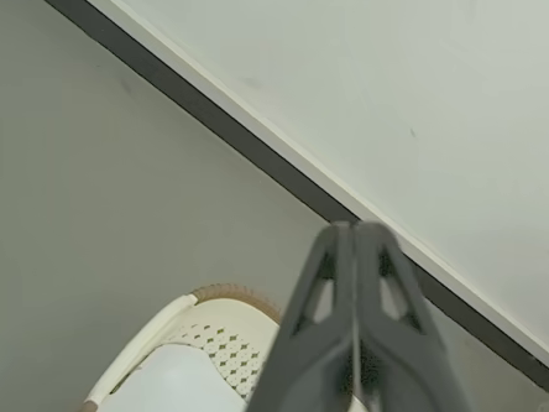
Tell me if the point at column 30, row 353 is nearer to the camera than 20 centimetres.
A. Yes B. No
Answer:
B.
How far does the camera sit from the point at column 482, row 343?
A. 95.0 centimetres B. 144.4 centimetres C. 62.5 centimetres D. 219.6 centimetres
Answer:
A.
Which object, the point at column 208, row 183 or the point at column 244, row 300, has more distance to the camera?
A. the point at column 244, row 300 B. the point at column 208, row 183
Answer:
B.
What's the camera's distance to the point at column 73, row 36?
A. 79.2 centimetres B. 141.3 centimetres
Answer:
A.
So how far away from us is the point at column 213, row 32 in this picture?
A. 76.2 centimetres B. 135.4 centimetres
Answer:
A.
how far away is the point at column 400, row 88 from the camera in this shot
A. 49.2 centimetres B. 32.9 centimetres C. 73.8 centimetres D. 110.5 centimetres
Answer:
C.
need distance the point at column 244, row 300 to the point at column 482, row 343
A. 58.6 centimetres B. 30.7 centimetres C. 212.7 centimetres D. 111.6 centimetres
Answer:
A.
